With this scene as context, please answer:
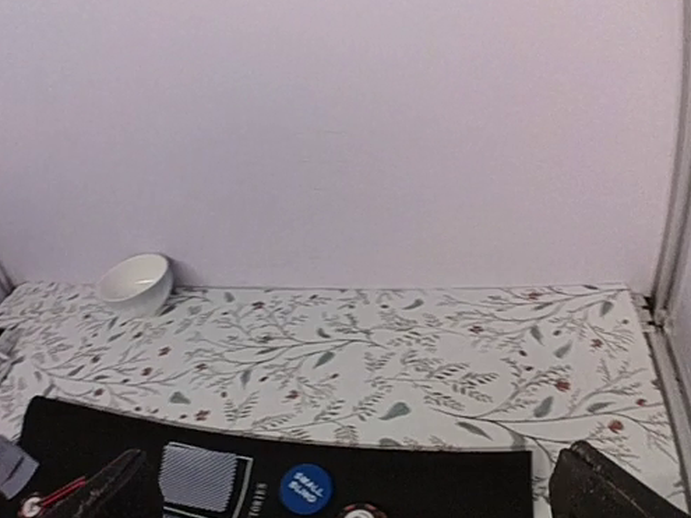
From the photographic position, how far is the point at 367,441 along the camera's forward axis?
0.437 meters

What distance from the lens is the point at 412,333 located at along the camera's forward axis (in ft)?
1.814

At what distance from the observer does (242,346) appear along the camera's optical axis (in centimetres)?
58.9

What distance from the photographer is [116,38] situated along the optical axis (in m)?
0.508

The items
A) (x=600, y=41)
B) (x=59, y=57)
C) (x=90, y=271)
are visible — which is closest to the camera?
(x=600, y=41)

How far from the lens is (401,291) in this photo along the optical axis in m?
0.621

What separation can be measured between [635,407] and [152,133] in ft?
2.124

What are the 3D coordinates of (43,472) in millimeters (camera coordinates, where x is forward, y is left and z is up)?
(441, 350, -253)

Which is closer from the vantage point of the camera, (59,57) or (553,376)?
(553,376)

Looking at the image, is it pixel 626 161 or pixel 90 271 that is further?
pixel 90 271

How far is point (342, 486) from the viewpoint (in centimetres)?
39.1

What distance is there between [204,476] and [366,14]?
19.08 inches

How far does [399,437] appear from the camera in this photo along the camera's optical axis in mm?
436

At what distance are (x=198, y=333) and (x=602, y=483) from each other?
610mm

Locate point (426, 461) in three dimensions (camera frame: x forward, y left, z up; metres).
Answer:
(0.394, -0.071, -0.181)

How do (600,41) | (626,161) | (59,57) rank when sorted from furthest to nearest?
(59,57) > (626,161) > (600,41)

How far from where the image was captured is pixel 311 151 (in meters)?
0.540

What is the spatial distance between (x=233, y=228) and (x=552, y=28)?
464mm

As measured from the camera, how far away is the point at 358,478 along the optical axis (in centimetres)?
39.6

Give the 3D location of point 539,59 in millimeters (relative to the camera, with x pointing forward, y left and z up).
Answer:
(418, -194, 197)

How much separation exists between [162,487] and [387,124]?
446 mm

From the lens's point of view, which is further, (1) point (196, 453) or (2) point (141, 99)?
(2) point (141, 99)

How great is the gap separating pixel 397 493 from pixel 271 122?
16.27 inches
